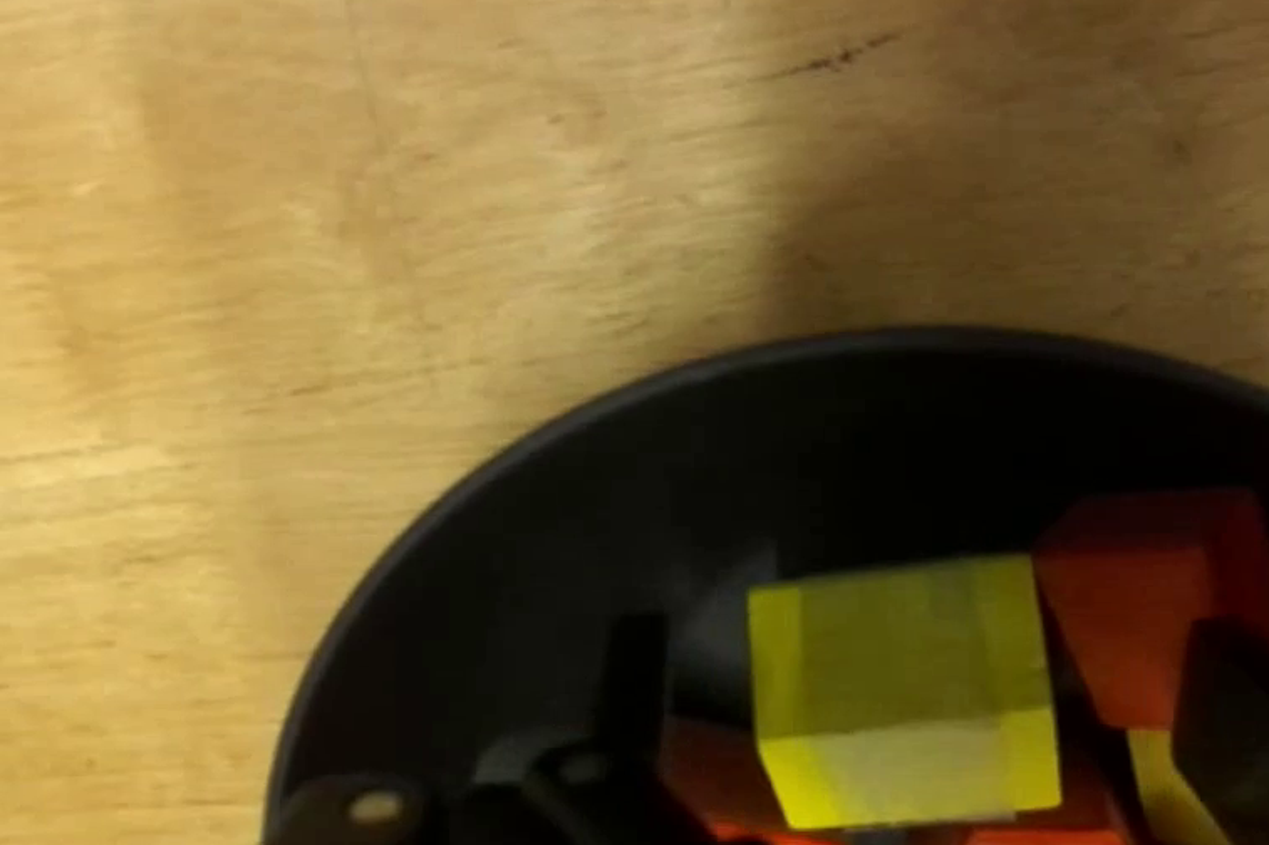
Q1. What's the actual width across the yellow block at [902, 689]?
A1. 37 mm

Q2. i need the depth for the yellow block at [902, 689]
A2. 153 mm

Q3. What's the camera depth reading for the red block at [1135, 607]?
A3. 157 mm

